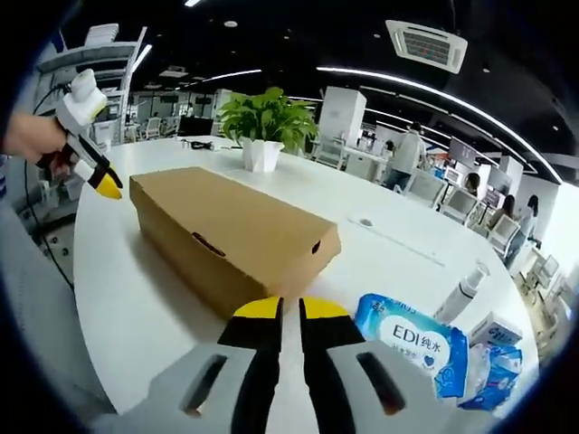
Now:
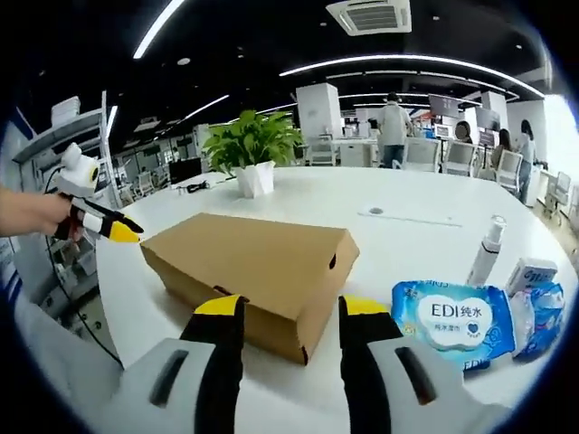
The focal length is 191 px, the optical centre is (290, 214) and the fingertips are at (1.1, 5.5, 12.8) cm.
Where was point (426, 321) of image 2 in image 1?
[386, 338]
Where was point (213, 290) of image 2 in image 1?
[190, 236]
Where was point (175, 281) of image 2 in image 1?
[153, 222]
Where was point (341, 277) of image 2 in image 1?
[317, 267]
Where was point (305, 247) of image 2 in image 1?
[291, 225]
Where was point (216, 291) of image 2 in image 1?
[193, 238]
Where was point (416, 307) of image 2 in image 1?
[379, 322]
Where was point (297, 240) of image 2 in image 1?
[285, 217]
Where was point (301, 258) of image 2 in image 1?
[285, 233]
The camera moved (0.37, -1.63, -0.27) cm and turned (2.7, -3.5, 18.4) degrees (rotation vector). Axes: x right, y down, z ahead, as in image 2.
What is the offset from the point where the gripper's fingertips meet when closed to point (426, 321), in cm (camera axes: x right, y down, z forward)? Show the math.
Match in image 1: (386, 338)
Lens distortion: too large to triangulate
Estimated depth ≈ 13.9 cm
Right of the camera ≈ 14.3 cm
Down from the camera ≈ 11.3 cm
Offset = (right, down, depth) − fingertips = (14.3, 11.3, 13.9) − (1.1, 5.5, 12.8) = (13.2, 5.8, 1.1) cm
Between the fingers? no
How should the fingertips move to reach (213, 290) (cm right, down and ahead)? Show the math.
Match in image 1: (190, 236)
Lens distortion: too large to triangulate
Estimated depth ≈ 16.1 cm
Right of the camera ≈ -7.4 cm
Down from the camera ≈ 7.3 cm
Offset = (right, down, depth) − fingertips = (-7.4, 7.3, 16.1) − (1.1, 5.5, 12.8) = (-8.5, 1.8, 3.3) cm
Between the fingers? no
